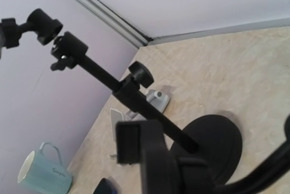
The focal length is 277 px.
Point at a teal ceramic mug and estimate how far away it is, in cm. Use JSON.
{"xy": [45, 173], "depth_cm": 58.7}
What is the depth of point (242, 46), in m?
0.403
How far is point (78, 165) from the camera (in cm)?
65.9
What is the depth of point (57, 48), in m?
0.237
